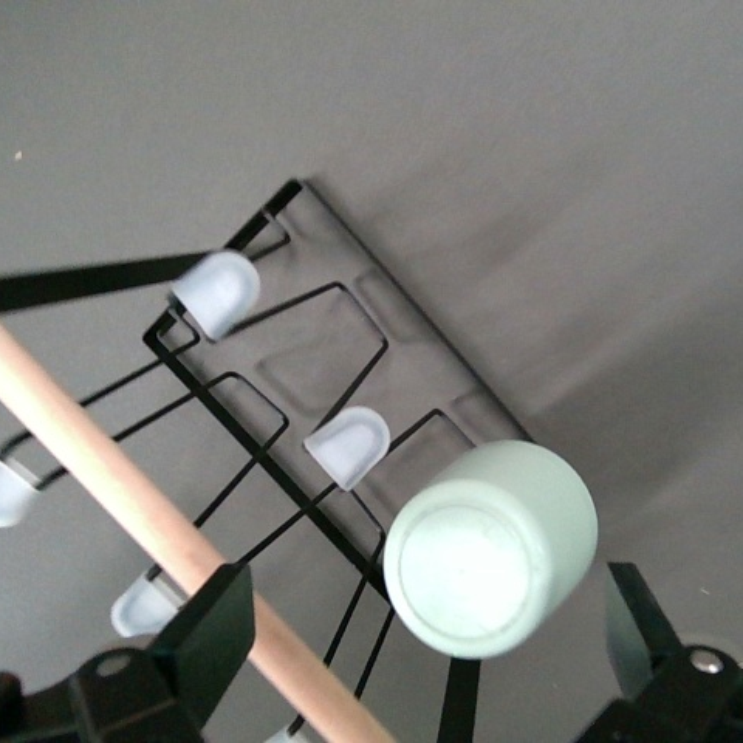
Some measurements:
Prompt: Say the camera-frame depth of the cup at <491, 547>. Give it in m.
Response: The distance between the lens and the cup at <491, 547> is 0.186 metres.

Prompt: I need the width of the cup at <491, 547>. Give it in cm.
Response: A gripper closing on the cup at <491, 547> needs an opening of about 5.7 centimetres.

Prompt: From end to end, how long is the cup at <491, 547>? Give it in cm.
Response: Judging from the image, the cup at <491, 547> is about 8.3 centimetres long.

